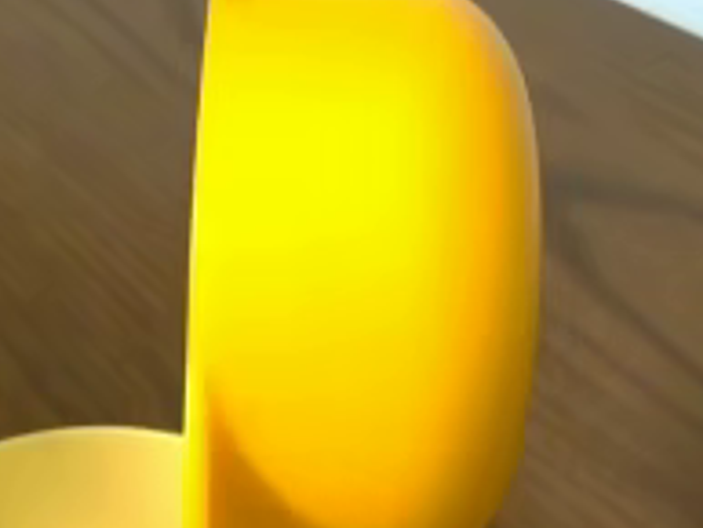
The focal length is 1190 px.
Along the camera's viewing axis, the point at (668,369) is 0.36 m out.
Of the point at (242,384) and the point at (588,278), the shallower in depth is the point at (242,384).
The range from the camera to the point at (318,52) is 0.11 m.
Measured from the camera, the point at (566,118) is 0.44 m away.
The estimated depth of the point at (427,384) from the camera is 0.10 m.
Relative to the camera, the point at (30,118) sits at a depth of 0.45 m.
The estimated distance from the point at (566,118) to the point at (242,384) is 0.36 m.
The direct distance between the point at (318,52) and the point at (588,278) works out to 0.29 m.
